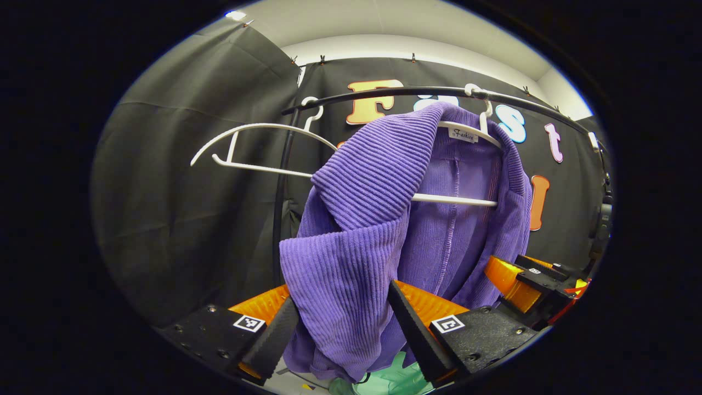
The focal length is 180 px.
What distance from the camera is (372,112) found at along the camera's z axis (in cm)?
68.0

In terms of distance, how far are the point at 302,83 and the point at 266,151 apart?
1.867 ft

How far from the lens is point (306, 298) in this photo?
103mm

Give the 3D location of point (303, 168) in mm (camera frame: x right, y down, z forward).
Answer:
(-234, -178, 829)

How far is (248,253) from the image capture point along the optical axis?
2.108 feet

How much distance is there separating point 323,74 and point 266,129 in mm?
535

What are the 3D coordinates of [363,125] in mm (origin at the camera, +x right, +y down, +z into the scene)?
(56, -369, 694)

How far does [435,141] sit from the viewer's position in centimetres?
16.6

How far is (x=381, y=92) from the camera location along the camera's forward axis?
233mm

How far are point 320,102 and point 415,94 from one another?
7.29 inches

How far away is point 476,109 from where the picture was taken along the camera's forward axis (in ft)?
1.827

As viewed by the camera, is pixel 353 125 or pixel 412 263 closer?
pixel 412 263

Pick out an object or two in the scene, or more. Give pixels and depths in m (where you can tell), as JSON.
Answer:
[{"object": "purple ribbed jacket", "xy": [378, 219], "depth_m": 0.117}, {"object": "black rail", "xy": [398, 92], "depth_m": 0.220}, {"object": "white hanger", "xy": [466, 200]}]

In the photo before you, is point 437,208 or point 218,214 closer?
point 437,208

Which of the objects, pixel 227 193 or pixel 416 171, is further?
pixel 227 193

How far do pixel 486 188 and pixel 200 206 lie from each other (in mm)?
712

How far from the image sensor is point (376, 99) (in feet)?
2.218

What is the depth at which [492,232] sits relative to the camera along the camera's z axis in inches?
7.37
